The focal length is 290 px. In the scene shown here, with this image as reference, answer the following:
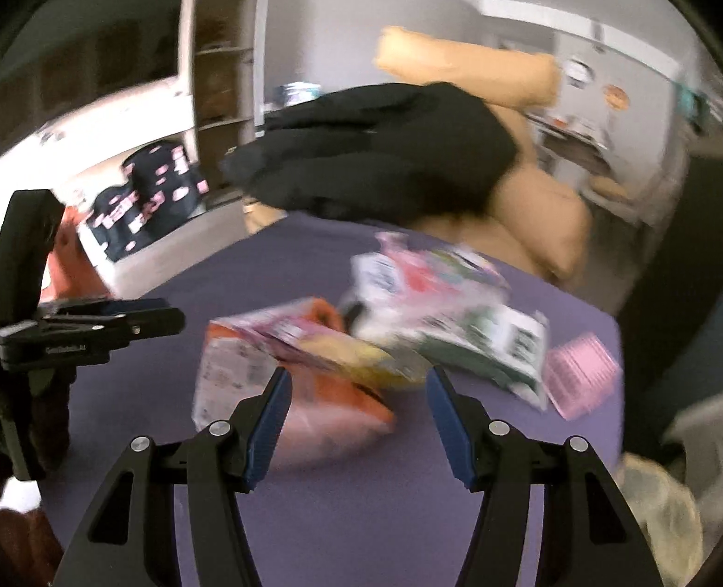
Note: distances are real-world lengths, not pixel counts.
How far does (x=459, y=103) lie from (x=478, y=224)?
0.329 m

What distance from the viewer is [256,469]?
6.4cm

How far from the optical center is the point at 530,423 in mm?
185

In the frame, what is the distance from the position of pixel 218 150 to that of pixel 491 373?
1869mm

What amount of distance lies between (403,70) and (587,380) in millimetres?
1027

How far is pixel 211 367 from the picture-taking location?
20.0 cm

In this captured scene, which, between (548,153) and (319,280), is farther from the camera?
(548,153)

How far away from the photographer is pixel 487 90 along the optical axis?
67.3 centimetres

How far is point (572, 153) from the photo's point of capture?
5.679 feet

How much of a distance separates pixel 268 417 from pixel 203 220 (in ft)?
5.773

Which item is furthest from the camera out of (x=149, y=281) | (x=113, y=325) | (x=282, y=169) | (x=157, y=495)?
(x=149, y=281)

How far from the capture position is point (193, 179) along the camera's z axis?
1.346 meters

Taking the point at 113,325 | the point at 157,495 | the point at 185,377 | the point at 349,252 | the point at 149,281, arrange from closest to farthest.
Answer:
the point at 157,495 → the point at 113,325 → the point at 185,377 → the point at 349,252 → the point at 149,281

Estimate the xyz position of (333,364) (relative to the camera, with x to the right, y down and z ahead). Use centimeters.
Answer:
(-1.7, 4.3, 17.0)

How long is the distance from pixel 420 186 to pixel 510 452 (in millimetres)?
438

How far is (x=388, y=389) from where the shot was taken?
0.215 m

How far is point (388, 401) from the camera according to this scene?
0.678ft

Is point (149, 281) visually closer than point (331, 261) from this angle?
No

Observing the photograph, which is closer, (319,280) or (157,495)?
(157,495)

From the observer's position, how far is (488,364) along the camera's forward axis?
0.199 metres

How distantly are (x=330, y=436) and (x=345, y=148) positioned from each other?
0.516m

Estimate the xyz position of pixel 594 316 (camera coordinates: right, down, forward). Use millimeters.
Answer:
(305, 28, 284)

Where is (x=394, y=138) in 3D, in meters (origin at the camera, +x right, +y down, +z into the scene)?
(0.069, -0.328, 0.543)
